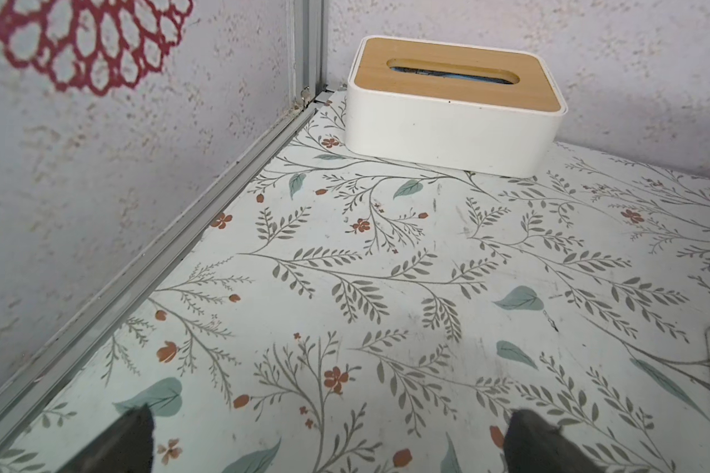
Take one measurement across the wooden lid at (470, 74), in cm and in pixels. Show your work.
Actual size ≈ 17.0 cm
Opposite edges: (359, 61), (551, 84)
Apparent size = √((551 - 359)² + (84 - 61)²) = 193 px
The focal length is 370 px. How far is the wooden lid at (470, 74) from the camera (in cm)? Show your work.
Distance from the camera = focal length × actual size / apparent size = 370 × 17.0 / 193 = 32.6 cm
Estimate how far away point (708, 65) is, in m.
0.323
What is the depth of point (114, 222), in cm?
28.4
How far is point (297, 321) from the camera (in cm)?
22.5
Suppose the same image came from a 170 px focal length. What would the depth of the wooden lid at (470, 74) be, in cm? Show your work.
Distance from the camera = focal length × actual size / apparent size = 170 × 17.0 / 193 = 15.0 cm
